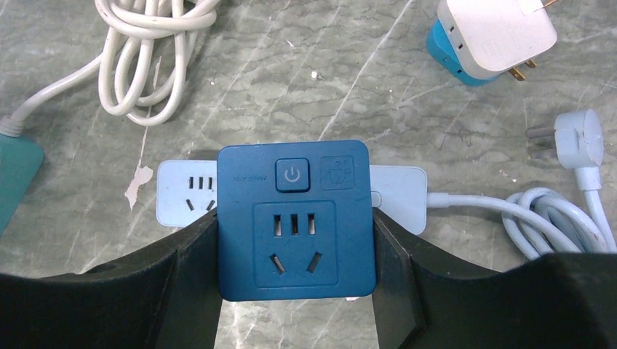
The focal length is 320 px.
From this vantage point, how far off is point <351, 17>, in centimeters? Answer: About 23.0 centimeters.
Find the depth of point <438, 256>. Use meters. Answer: About 0.085 meters.
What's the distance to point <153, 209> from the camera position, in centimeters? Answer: About 23.2 centimeters.
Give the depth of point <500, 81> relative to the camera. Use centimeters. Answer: About 22.5 centimeters.
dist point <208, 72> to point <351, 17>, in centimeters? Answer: About 11.3 centimeters.
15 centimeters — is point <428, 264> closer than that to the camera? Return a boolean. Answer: True
